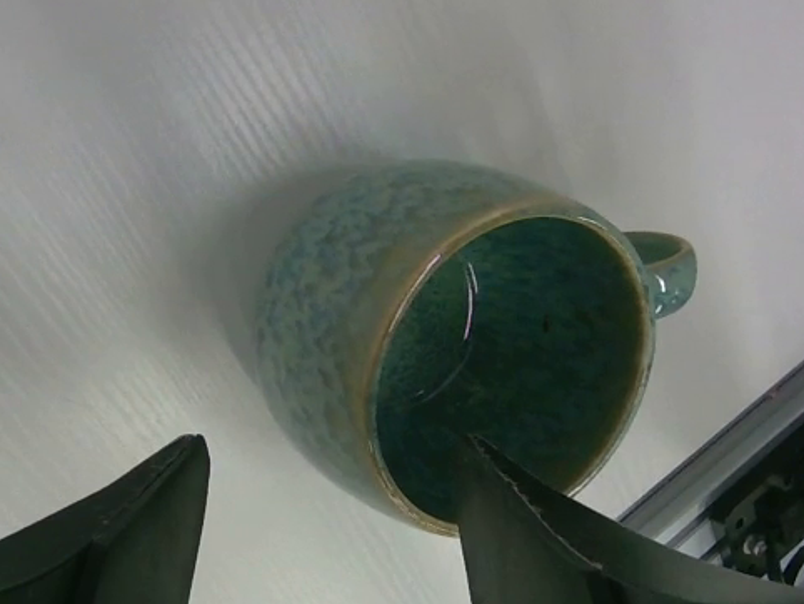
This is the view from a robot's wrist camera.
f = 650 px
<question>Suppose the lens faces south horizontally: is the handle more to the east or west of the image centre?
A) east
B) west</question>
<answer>B</answer>
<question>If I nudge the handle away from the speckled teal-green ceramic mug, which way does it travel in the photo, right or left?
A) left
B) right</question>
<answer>B</answer>
